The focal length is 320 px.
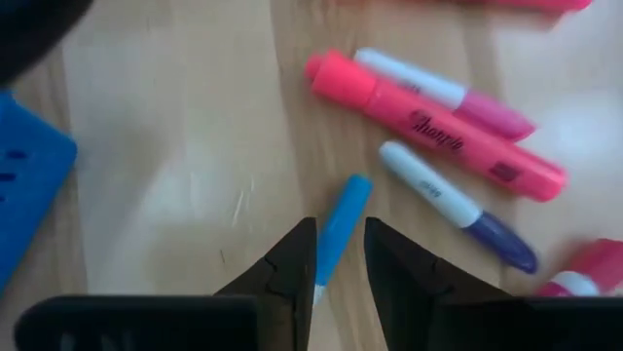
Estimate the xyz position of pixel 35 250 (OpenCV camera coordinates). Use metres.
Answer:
(-0.108, 0.028, 0.121)

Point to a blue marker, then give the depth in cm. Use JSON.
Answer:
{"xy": [341, 231], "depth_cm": 13.1}

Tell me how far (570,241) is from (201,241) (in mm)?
173

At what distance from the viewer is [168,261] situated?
12.7 centimetres

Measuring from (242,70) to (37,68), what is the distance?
80 mm

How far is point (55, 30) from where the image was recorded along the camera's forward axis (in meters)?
0.127

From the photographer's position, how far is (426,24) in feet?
0.485

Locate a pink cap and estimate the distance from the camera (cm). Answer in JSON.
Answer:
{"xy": [497, 116], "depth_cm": 13.8}

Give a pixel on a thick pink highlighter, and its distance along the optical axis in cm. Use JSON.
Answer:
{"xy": [433, 128], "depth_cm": 13.2}

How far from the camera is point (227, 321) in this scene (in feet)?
0.117

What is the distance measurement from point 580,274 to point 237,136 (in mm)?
163

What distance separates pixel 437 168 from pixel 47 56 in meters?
0.171

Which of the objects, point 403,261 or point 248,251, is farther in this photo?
point 248,251

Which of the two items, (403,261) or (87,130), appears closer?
(403,261)

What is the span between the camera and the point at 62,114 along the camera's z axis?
0.125 metres

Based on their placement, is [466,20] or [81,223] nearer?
[81,223]

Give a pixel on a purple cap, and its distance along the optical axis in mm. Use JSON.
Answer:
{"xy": [502, 242], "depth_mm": 136}

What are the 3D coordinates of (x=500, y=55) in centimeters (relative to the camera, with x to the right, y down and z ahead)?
(9.1, -6.0, 15.2)

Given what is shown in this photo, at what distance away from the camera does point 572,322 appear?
0.118 feet

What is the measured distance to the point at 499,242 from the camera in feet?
0.447

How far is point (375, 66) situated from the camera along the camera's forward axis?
0.134m
